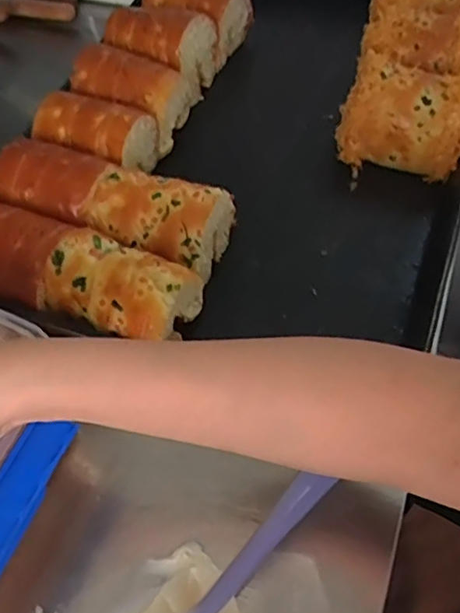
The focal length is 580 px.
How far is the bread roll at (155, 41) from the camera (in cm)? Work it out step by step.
Edge pixels: (108, 19), (215, 68)
Physical span ≈ 12.4 cm
Span in the image = √((215 − 108)² + (68 − 19)²) = 118 px
Depth = focal length × physical span / span in the image = 580 × 12.4 / 118 = 60.9 cm
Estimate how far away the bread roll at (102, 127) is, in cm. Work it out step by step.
Edge pixels: (35, 112), (158, 151)
Physical span ≈ 12.0 cm
Span in the image = √((158 − 35)² + (151 − 112)²) = 129 px
Depth = focal length × physical span / span in the image = 580 × 12.0 / 129 = 54.0 cm
